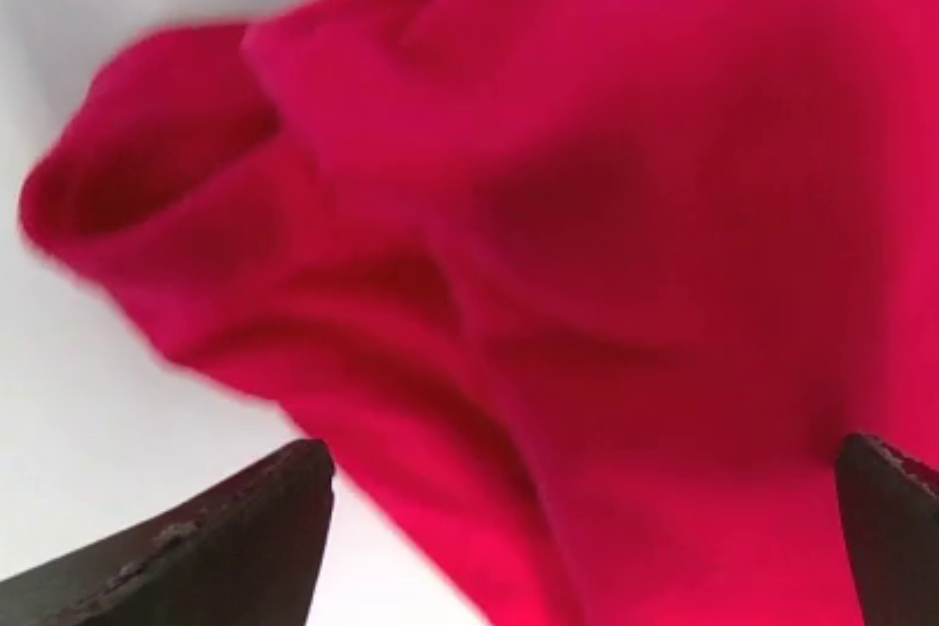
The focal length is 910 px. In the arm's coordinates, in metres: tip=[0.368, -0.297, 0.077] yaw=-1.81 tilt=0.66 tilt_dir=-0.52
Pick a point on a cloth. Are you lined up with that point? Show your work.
Cloth: at (835, 122)
Where the gripper would land if lowered straight down: (556, 429)
Error right in the image: about 0.046 m
Error up in the image: about 0.052 m
Image right, in the arm's axes = (cos(yaw), sin(yaw)) = (cos(-1.81), sin(-1.81)) = (-0.237, -0.972)
Image up, in the arm's axes = (-sin(yaw), cos(yaw)) = (0.972, -0.237)
Move = error right * image right + error up * image up = 0.046 * (-0.237, -0.972) + 0.052 * (0.972, -0.237) = (0.040, -0.057) m
Target = tip + move = (0.368, -0.297) + (0.040, -0.057) = (0.408, -0.354) m
Length of the move = sqrt(0.040^2 + (-0.057)^2) = 0.070 m
Lined up (within 0.02 m)? 0.070 >= 0.02, so no
